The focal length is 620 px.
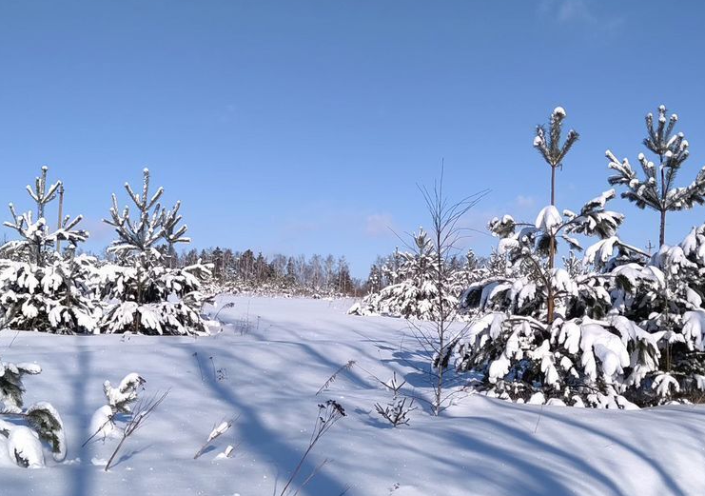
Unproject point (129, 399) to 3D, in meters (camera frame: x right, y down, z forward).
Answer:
(-1.43, 0.98, 4.01)

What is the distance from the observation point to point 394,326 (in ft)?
56.9

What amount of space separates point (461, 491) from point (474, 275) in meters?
23.9

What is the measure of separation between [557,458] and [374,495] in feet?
5.69

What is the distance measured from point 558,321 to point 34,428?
17.5 ft

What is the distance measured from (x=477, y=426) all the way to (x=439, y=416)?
0.72 metres

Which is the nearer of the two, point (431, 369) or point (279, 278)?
point (431, 369)

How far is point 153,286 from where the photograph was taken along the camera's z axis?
509 inches

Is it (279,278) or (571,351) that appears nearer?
(571,351)

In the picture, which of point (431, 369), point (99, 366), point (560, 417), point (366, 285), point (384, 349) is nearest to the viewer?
point (560, 417)

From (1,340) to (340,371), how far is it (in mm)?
5557

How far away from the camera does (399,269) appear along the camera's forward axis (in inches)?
1073

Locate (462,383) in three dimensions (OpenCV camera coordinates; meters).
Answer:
(1.55, 1.90, 8.50)

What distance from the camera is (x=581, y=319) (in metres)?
6.96

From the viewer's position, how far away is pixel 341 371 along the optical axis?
8495 mm

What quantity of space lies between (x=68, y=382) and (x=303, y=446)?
10.2 feet

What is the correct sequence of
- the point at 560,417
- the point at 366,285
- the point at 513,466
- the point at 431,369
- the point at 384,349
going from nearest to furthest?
the point at 513,466
the point at 560,417
the point at 431,369
the point at 384,349
the point at 366,285

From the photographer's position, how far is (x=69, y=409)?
5141 mm

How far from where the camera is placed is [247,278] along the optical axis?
53.0 meters

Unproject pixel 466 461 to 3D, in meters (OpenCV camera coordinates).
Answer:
(0.79, 1.48, 4.18)

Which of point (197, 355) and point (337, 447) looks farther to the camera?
point (197, 355)

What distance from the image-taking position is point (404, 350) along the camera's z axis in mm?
11470

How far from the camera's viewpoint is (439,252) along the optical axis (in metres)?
6.69
